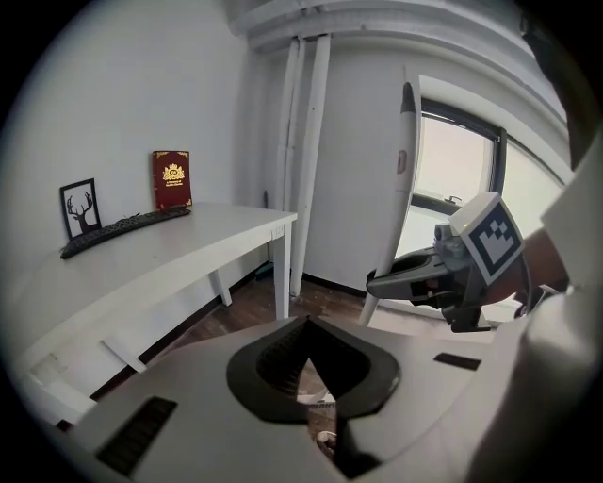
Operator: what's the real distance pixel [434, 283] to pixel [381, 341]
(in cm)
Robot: 11.0cm
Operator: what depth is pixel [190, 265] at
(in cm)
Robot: 20.2cm
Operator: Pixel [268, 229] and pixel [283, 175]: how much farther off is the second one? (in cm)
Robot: 46.2cm
